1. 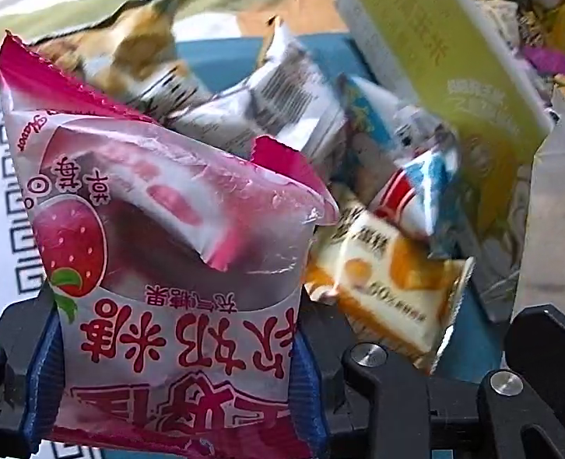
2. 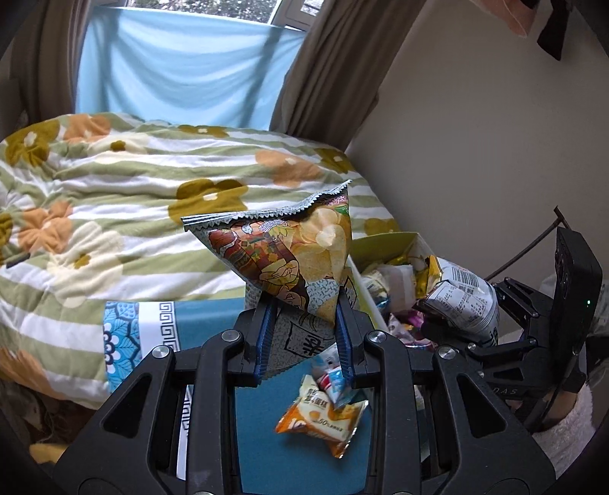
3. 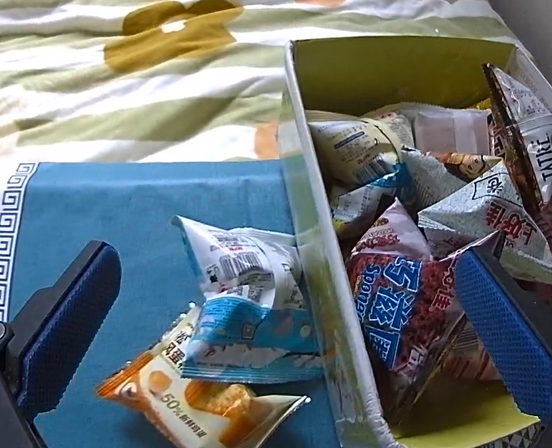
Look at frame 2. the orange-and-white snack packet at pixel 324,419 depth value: 24 centimeters
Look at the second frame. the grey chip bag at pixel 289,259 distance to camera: 10 centimeters
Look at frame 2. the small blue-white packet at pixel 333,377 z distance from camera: 27 centimeters
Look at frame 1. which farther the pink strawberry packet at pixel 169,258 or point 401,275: point 401,275
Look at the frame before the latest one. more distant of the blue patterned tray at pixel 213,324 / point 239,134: point 239,134
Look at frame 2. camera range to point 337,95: 119 centimeters
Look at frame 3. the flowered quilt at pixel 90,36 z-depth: 72 centimeters
